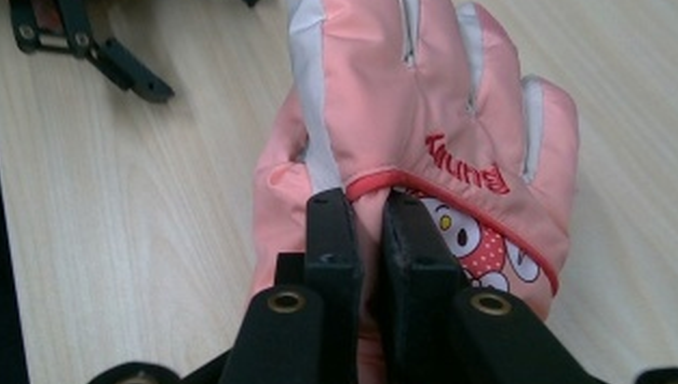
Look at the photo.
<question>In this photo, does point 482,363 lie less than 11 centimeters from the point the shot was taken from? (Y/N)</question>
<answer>Y.</answer>
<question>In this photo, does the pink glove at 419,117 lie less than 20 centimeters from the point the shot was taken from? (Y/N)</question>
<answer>Y.</answer>
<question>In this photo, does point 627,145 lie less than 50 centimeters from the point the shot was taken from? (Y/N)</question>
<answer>Y.</answer>
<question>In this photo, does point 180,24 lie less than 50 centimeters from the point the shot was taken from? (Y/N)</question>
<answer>Y.</answer>
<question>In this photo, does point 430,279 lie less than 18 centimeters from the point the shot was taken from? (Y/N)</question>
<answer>Y.</answer>
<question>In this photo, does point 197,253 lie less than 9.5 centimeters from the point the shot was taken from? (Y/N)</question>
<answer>N.</answer>
